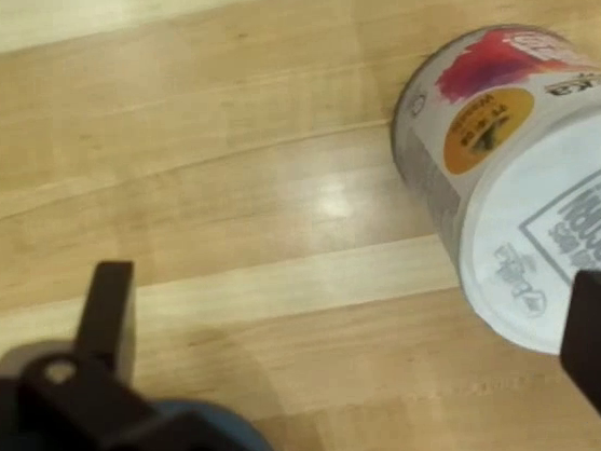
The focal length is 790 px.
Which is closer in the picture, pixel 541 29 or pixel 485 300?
pixel 485 300

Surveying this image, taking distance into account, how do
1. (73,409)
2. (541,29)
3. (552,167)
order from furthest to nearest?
1. (541,29)
2. (552,167)
3. (73,409)

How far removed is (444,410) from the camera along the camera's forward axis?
0.370 meters

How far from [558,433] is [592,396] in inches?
9.53

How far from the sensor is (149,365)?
0.342 meters

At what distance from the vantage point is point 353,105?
0.967 feet

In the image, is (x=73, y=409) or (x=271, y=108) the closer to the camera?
(x=73, y=409)

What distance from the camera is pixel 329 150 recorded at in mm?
302

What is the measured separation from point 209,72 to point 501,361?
18.2 cm

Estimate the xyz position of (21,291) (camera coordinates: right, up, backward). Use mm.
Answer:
(-116, -28, -317)

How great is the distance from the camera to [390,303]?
33.9cm

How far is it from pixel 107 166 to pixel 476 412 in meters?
0.202

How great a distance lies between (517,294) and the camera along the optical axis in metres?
0.226

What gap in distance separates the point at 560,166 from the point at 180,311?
0.176m

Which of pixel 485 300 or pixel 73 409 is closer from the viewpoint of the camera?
pixel 73 409

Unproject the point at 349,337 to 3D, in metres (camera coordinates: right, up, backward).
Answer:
(0.020, -0.048, -0.345)

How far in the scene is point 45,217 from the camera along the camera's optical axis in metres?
0.303

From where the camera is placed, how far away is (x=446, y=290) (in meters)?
0.339

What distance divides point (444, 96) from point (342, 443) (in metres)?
0.184

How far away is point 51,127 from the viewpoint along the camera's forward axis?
28.5 cm

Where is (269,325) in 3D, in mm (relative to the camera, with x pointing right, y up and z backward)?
(-14, -42, -339)

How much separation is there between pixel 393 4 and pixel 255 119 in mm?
63

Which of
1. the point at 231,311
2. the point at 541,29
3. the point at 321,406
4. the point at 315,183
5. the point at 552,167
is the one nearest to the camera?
the point at 552,167
